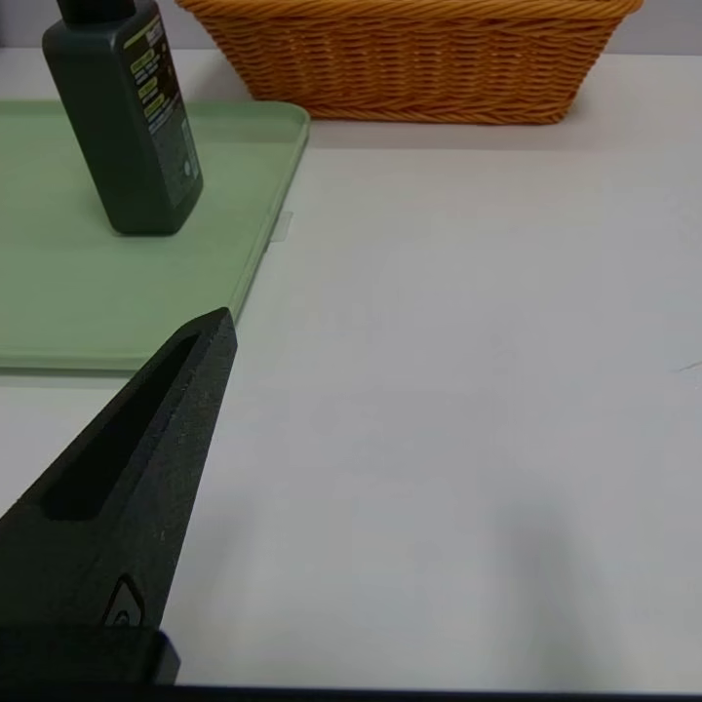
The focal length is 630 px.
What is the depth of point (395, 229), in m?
0.351
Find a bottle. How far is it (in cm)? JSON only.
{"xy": [104, 47], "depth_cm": 27.1}
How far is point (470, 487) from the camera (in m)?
0.225
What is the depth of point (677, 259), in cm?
32.9
